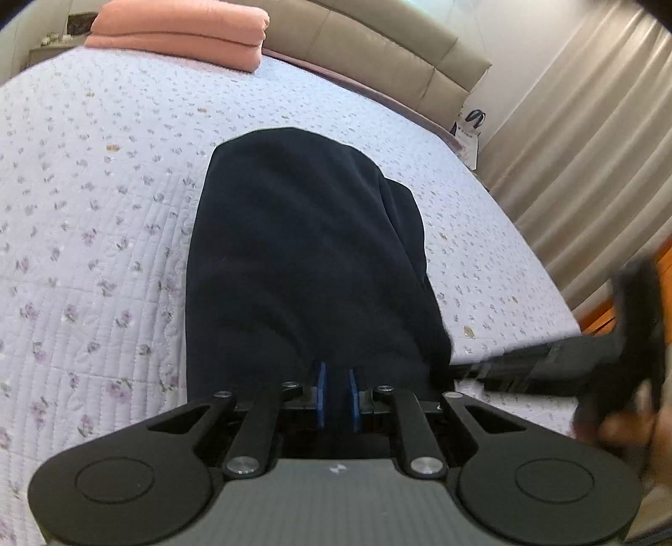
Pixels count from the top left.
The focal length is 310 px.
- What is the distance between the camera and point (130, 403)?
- 15.9 cm
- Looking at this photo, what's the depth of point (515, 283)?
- 63.7 cm
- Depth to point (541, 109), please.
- 145.4 cm
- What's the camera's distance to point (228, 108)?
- 50.1 cm
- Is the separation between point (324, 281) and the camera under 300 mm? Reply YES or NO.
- YES
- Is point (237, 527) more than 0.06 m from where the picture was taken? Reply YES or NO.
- NO
